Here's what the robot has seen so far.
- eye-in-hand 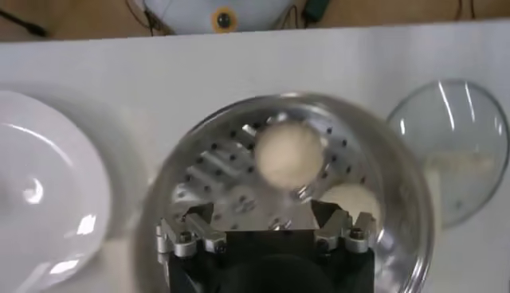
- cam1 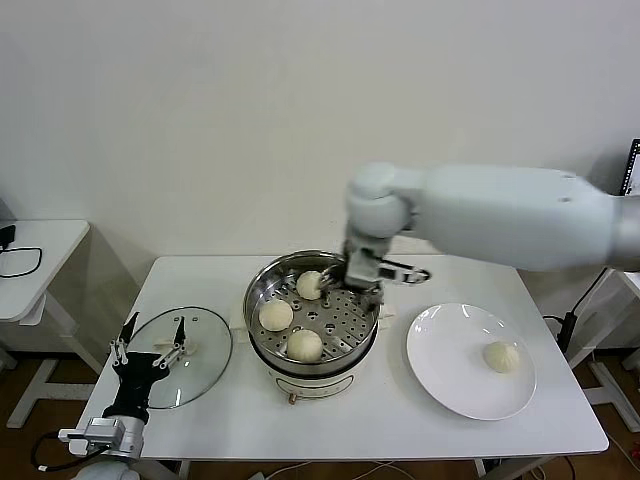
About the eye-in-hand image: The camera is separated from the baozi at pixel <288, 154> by 25.9 centimetres.
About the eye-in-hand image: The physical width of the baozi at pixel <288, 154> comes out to 7.3 centimetres.
